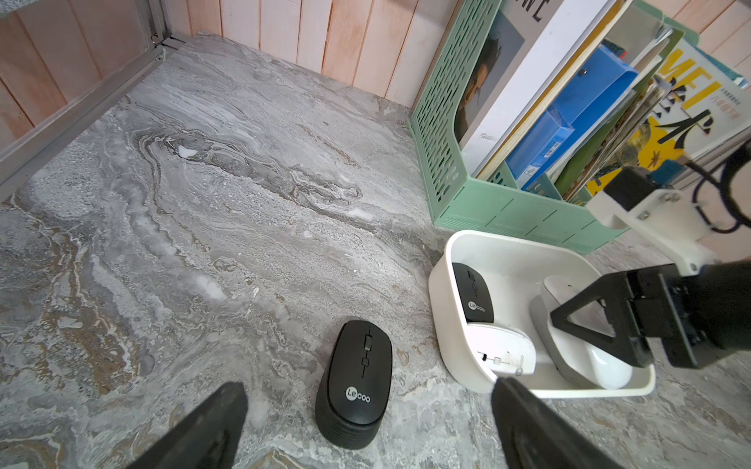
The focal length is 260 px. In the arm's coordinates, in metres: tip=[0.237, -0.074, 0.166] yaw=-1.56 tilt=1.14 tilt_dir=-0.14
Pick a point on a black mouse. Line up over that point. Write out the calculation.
Black mouse: at (356, 382)
Spot straight below the gripper: (310, 423)
Offset right in the image ~ 0.029 m
Offset up in the image ~ 0.026 m
Image right, in the arm's axes = (cos(yaw), sin(yaw)) = (cos(-1.56), sin(-1.56)) = (0.011, -1.000)
Image up, in the arm's axes = (-sin(yaw), cos(yaw)) = (1.000, 0.011)
Move = offset right * image right + offset up * image up = 0.029 * (0.011, -1.000) + 0.026 * (1.000, 0.011) = (0.026, -0.029) m
New position = tip + move = (0.237, -0.074) + (0.026, -0.029) = (0.263, -0.103) m
Distance to move = sqrt(0.026**2 + (-0.029)**2) = 0.039 m
Lined up before moving (within 0.02 m)? 0.039 >= 0.02, so no
